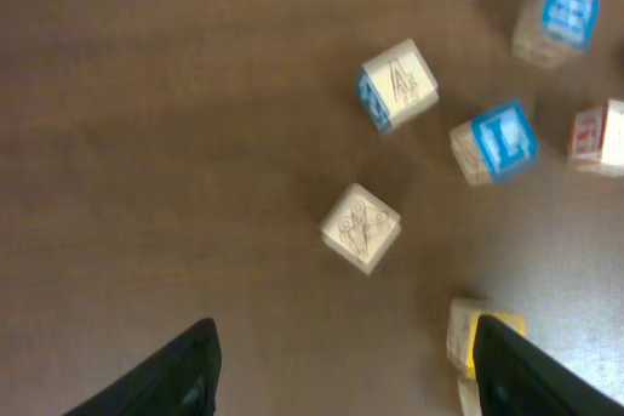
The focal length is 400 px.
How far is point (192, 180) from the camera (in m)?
0.225
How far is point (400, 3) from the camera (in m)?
0.240
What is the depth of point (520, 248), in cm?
24.4
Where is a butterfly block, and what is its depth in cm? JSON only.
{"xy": [395, 83], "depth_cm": 20.6}
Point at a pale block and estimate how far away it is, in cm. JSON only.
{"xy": [613, 129], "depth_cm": 21.9}
